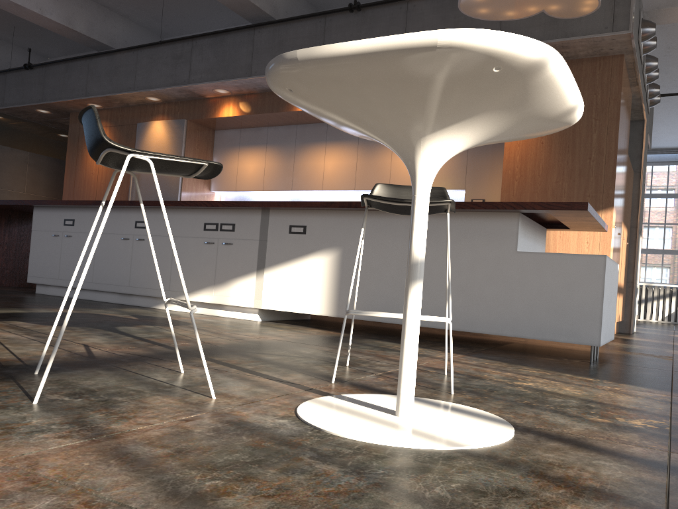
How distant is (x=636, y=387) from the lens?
269 centimetres

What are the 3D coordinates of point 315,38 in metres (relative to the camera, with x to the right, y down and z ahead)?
(-0.55, -2.57, 6.60)

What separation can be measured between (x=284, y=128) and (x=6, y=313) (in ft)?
16.0

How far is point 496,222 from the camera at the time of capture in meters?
3.86

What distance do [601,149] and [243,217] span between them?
11.1 ft

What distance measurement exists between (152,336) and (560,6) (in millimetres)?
3875

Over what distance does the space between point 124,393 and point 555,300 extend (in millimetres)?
2709

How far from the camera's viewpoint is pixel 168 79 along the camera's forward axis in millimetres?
7660

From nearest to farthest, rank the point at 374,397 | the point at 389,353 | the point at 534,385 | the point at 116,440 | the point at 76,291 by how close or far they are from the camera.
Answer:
the point at 116,440 < the point at 76,291 < the point at 374,397 < the point at 534,385 < the point at 389,353

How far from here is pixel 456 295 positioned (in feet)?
13.0

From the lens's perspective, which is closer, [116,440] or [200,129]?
[116,440]

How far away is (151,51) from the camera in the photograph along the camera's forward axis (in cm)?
784

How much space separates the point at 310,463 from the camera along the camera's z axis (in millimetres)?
1216

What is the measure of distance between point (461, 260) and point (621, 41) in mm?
2889

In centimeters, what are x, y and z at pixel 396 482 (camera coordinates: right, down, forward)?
(6, 42, 114)

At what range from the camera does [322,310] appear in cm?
445

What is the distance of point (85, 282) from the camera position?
574 cm

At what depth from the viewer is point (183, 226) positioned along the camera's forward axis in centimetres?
517

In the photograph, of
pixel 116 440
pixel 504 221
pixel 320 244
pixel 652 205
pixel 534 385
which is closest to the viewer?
pixel 116 440

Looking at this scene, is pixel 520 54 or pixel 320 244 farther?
pixel 320 244

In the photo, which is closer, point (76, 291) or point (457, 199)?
point (76, 291)

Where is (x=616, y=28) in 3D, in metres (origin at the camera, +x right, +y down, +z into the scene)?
(2.20, -2.08, 5.11)

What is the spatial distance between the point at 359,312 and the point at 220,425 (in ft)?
2.92
